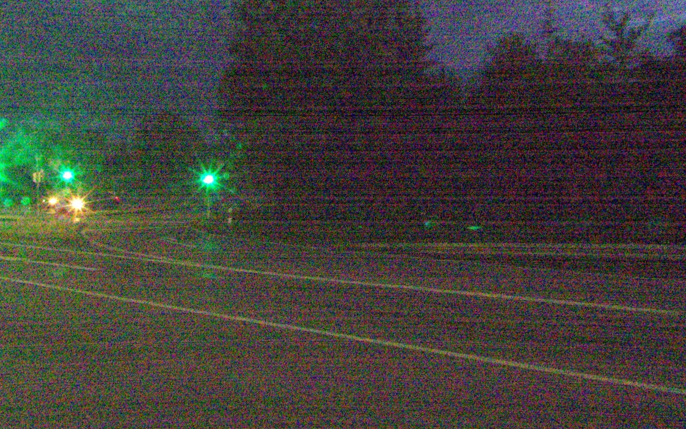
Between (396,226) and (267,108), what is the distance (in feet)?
38.1

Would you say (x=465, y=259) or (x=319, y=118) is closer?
(x=465, y=259)

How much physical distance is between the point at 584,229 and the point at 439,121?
7283mm

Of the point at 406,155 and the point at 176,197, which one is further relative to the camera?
the point at 176,197

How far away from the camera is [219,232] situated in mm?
21149

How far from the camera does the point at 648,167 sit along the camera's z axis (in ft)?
49.5

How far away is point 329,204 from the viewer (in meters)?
22.5

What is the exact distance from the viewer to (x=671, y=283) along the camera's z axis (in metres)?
10.1

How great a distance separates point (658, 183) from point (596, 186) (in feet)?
5.20

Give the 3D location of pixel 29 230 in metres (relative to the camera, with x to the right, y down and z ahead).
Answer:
(-12.29, 0.62, 18.57)

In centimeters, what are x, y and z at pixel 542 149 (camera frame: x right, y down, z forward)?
(660, -208, 1692)

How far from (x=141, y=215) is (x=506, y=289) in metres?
30.0

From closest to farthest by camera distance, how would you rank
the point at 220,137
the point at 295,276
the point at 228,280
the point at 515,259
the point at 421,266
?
the point at 228,280
the point at 295,276
the point at 421,266
the point at 515,259
the point at 220,137

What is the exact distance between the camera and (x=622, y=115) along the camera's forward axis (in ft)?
57.3

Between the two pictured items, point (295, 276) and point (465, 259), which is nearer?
point (295, 276)

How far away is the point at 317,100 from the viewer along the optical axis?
2257cm

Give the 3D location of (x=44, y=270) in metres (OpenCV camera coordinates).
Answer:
(-6.27, 1.13, 9.96)

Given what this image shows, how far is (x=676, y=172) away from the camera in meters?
15.0

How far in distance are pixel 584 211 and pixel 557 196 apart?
2.97ft

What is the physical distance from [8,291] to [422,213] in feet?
47.5

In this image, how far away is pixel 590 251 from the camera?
12351 millimetres

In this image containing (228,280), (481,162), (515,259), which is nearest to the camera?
(228,280)

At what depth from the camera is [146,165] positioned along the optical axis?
202 feet
